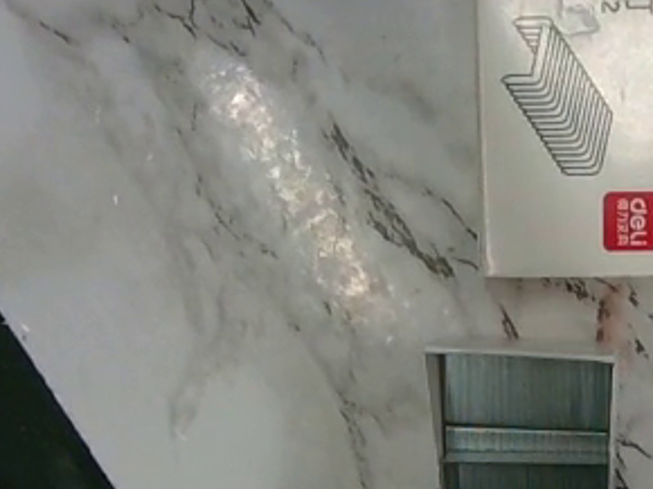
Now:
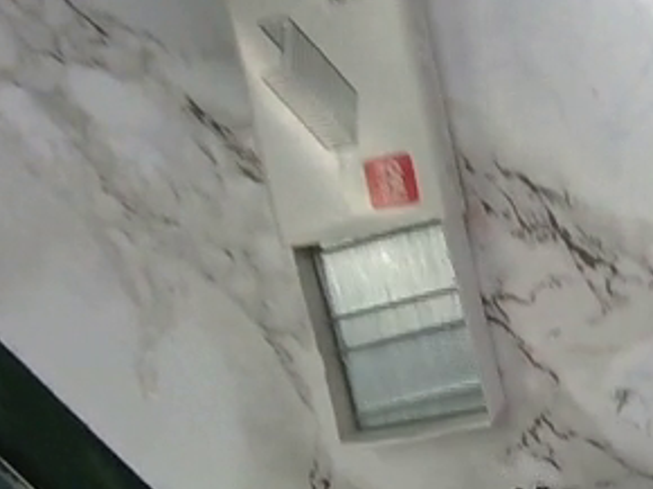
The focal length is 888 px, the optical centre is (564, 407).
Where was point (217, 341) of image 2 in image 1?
[281, 397]
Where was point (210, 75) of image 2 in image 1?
[368, 105]
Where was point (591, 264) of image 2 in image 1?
out of view
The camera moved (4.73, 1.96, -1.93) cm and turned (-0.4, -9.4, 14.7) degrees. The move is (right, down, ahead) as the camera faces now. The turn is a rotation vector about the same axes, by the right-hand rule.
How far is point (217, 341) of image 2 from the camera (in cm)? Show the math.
Match in image 1: (281, 397)
Lens distortion: small
Without the rotation = (281, 397) rotated by (0.4, 9.4, -14.7) degrees = (439, 443)
Parallax in x = 439 - 217 = 222 px
Pixels from centre = 439 - 564 = -125 px
Depth = (focal length * move right - pixels from centre * move ahead) / parallax = (888 * 4.73 - (-125) * (-1.93)) / 222 = (4200.24 - 241.25) / 222 = 3958.99 / 222 = 17.8 cm
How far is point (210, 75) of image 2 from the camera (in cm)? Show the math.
Match in image 1: (368, 105)
Lens distortion: small
Without the rotation = (368, 105) rotated by (0.4, 9.4, -14.7) degrees = (446, 147)
Parallax in x = 446 - 210 = 236 px
Pixels from centre = 446 - 564 = -118 px
Depth = (focal length * move right - pixels from centre * move ahead) / parallax = (888 * 4.73 - (-118) * (-1.93)) / 236 = (4200.24 - 227.74) / 236 = 3972.5 / 236 = 16.8 cm
